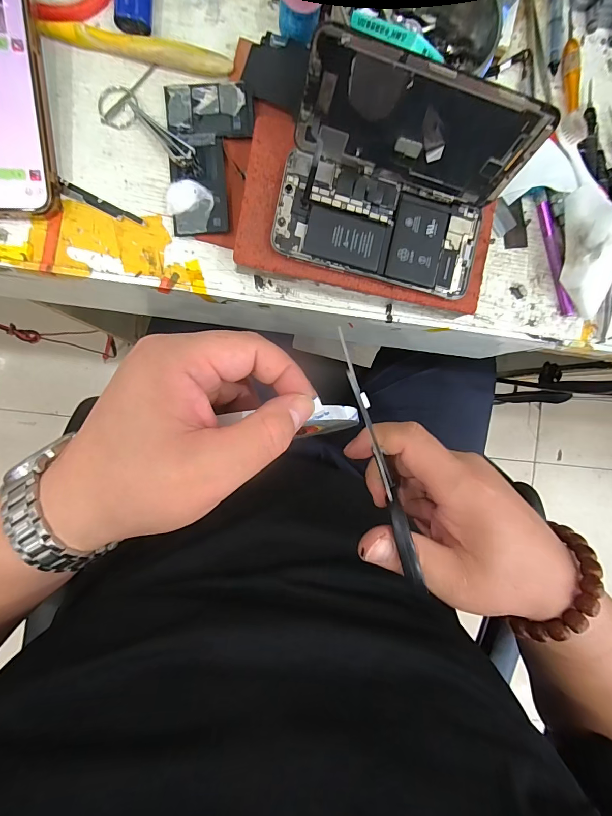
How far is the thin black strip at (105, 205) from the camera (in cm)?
26.1
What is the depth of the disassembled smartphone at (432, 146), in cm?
22.3
